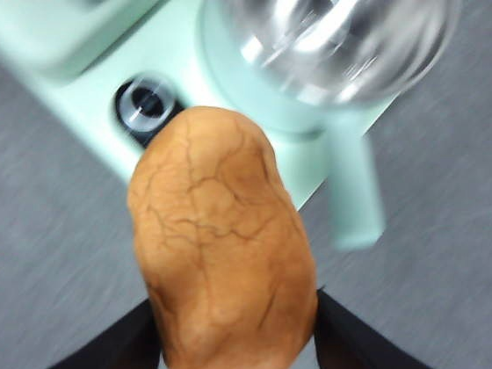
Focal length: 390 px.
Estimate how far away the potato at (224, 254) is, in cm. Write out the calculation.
Actual span ≈ 4.5 cm
Edges: (144, 277), (304, 233)
Apparent span = √((304 - 144)² + (277 - 233)²) = 166 px
Depth = focal length · actual span / apparent span = 390 · 4.5 / 166 = 10.6 cm
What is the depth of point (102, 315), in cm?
33.1
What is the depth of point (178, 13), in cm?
30.1
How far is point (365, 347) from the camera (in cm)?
8.6
